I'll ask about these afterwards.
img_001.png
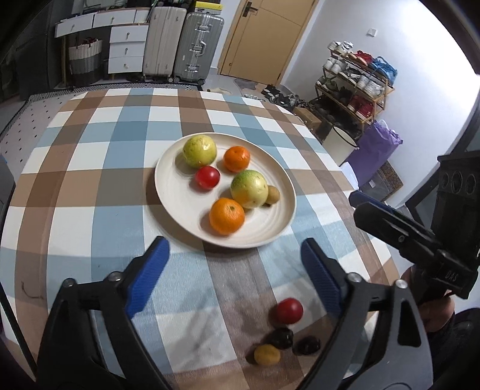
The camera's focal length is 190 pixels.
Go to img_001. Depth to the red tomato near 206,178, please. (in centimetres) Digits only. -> 28.9
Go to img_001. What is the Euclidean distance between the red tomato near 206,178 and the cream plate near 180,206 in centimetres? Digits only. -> 6.1
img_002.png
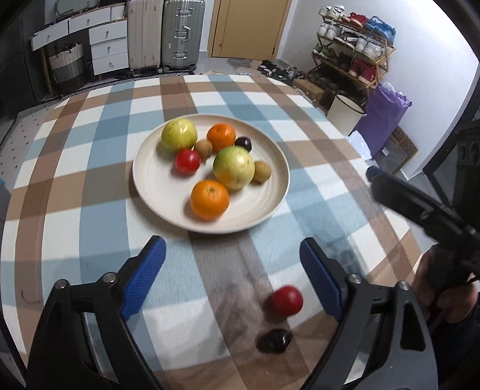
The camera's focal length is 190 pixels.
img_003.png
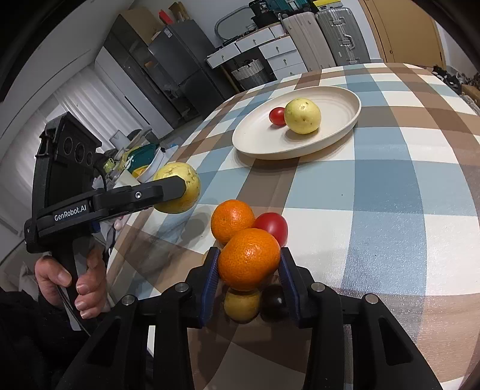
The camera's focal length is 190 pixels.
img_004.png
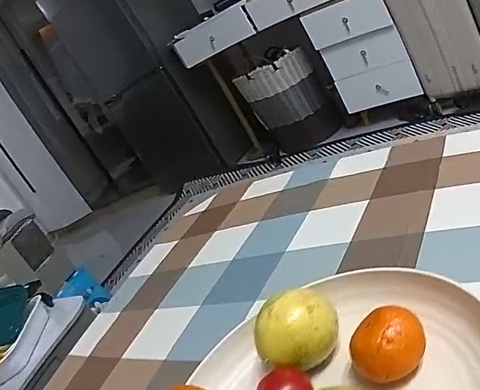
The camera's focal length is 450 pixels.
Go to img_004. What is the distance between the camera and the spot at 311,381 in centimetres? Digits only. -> 26.7
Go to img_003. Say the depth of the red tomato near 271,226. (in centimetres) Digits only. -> 15.1
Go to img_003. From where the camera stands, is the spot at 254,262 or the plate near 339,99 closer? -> spot at 254,262
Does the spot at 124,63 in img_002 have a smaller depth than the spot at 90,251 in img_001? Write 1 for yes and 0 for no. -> 0
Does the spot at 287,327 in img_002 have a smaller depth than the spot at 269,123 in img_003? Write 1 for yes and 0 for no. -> 1
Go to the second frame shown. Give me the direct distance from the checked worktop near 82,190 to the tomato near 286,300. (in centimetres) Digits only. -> 33.8
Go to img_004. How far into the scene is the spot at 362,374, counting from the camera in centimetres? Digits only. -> 23.2
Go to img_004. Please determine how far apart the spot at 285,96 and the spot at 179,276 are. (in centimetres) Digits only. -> 178.2
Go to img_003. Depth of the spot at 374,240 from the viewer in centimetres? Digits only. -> 12.4
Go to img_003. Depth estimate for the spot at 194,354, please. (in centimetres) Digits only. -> 13.3
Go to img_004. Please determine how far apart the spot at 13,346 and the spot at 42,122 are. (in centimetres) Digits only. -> 285.9
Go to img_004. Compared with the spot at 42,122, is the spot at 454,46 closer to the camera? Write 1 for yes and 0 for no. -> 1
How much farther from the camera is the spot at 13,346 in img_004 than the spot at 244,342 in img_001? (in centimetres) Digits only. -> 64.4
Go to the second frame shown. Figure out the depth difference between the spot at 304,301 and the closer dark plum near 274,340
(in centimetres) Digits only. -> 5.0
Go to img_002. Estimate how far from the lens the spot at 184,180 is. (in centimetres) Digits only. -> 28.7
